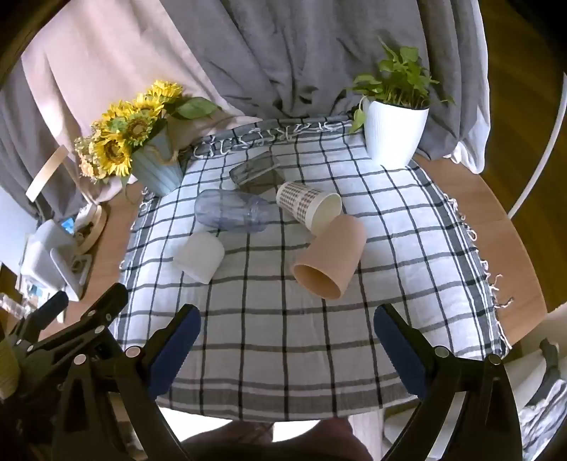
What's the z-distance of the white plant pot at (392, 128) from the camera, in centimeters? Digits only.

33.7

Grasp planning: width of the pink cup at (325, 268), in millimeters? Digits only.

65

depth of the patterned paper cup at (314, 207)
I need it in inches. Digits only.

12.1

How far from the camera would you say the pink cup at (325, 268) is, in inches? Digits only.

9.7

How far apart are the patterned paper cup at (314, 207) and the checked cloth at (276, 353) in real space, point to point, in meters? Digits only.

0.207

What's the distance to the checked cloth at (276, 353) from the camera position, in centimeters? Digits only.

26.5

